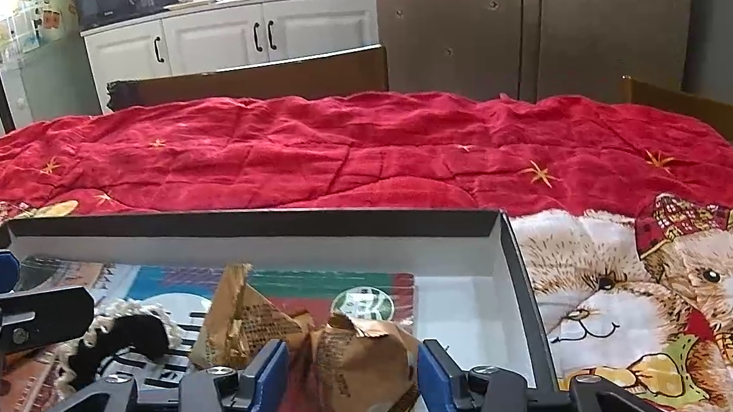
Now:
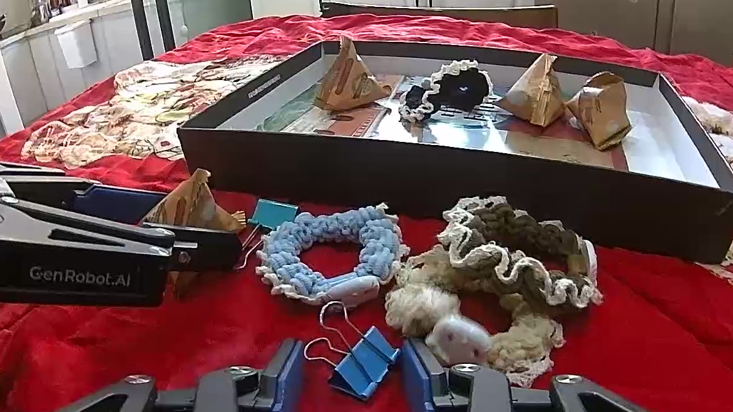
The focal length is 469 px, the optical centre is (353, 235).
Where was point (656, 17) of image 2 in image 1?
[521, 25]
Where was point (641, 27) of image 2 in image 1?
[505, 38]
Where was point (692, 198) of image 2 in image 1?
out of view
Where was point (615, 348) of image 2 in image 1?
out of view
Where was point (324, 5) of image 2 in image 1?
[111, 86]
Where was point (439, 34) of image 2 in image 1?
[204, 134]
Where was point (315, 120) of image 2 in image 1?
out of view
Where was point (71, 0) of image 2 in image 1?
out of view
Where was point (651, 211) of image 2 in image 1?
out of view
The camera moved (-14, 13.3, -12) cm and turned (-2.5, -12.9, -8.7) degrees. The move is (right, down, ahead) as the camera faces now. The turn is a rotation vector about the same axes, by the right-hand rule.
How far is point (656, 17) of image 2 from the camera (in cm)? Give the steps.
Same point in image 1: (521, 25)
Lens distortion: too large to triangulate
Depth by eye ≈ 106.4 cm
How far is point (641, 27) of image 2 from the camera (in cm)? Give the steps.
Same point in image 1: (505, 38)
Lens distortion: too large to triangulate
Depth by eye ≈ 110.6 cm
